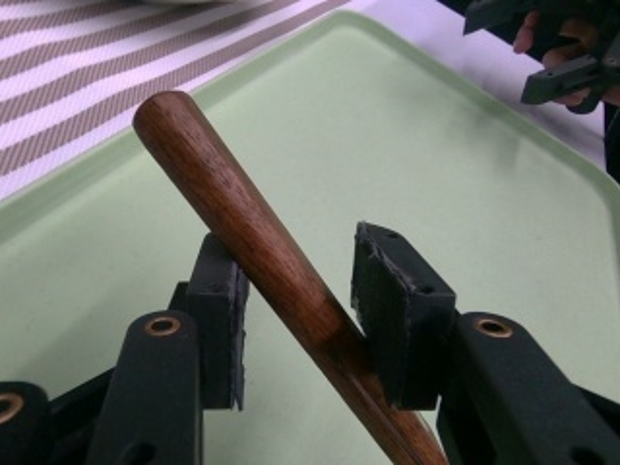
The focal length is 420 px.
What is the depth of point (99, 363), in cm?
13.0
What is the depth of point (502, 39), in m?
0.479
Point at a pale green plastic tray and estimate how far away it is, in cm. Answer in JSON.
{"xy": [367, 138], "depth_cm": 25.8}
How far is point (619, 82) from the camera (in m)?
0.266
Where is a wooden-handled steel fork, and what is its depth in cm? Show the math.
Pixel: (183, 140)
Opposite edges: (268, 300), (312, 268)
Span in pixels = sqrt((312 - 268)^2 + (300 - 268)^2) = 54 px
Actual span ≈ 1.1 cm
Depth = focal length * actual span / span in pixels = 420 * 1.1 / 54 = 8.6 cm
